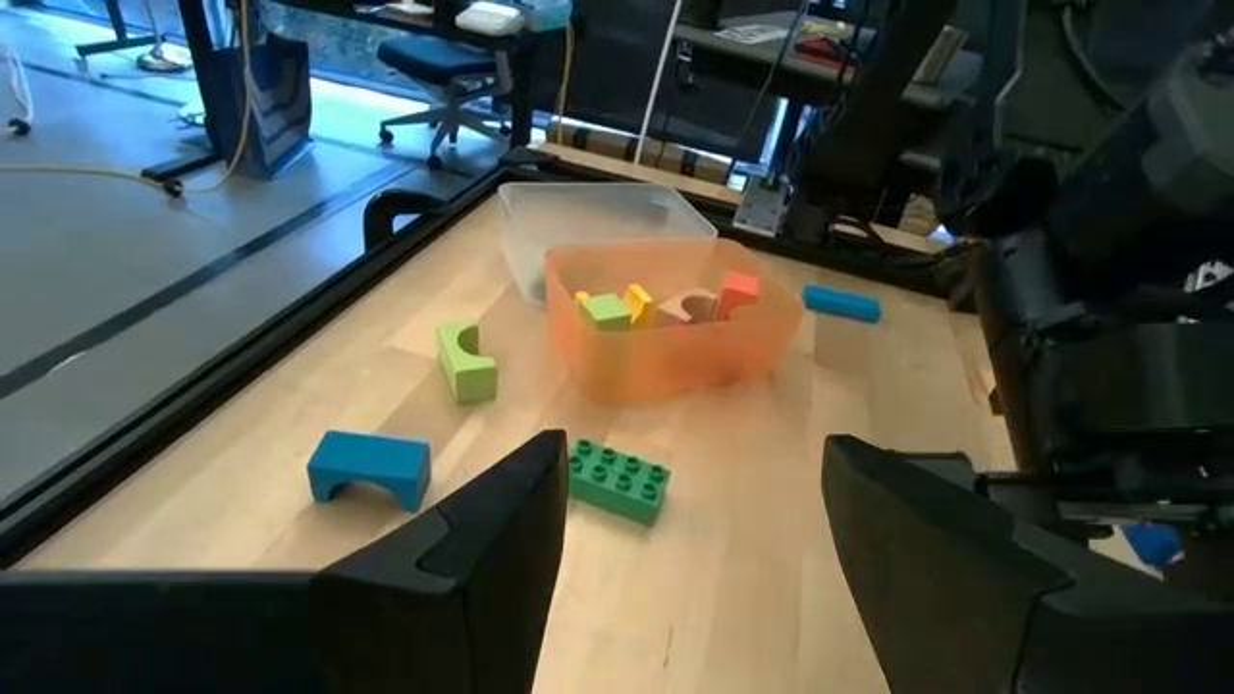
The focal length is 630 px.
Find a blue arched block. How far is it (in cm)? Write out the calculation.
Position in the image: (382, 461)
Edge pixels: (309, 465), (428, 475)
Size in the image = sqrt((428 - 309)**2 + (475 - 465)**2) = 119 px
Physical size ~ 6.4 cm
Depth = focal length * physical size / size in the image = 630 * 6.4 / 119 = 33.9 cm
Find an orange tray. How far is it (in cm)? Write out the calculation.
Position in the image: (641, 365)
Edge pixels: (553, 327), (801, 310)
Size in the image = sqrt((801 - 553)**2 + (327 - 310)**2) = 249 px
Physical size ~ 19.5 cm
Depth = focal length * physical size / size in the image = 630 * 19.5 / 249 = 49.3 cm
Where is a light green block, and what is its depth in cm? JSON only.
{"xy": [606, 309], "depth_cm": 47.6}
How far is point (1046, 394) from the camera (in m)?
0.239
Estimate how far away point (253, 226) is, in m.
2.390
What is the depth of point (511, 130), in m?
2.496
